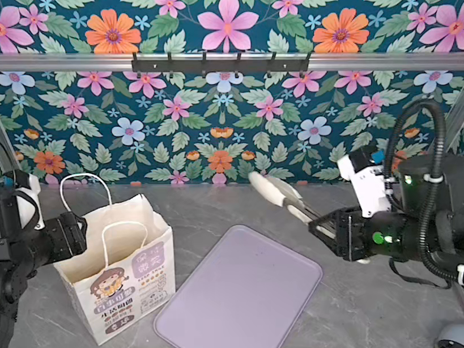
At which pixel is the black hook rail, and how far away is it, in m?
(170, 65), 0.936 m
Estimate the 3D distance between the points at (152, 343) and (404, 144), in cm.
86.7
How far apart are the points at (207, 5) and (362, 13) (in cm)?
32.9
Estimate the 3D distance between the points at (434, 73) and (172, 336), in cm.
87.2
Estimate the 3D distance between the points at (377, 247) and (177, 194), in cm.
75.5
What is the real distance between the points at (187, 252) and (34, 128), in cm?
53.0
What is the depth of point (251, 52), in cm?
94.7
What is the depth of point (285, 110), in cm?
107.8
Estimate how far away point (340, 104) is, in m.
1.059
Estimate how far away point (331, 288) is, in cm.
101.4
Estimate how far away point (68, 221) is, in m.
0.635
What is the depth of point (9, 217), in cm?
51.8
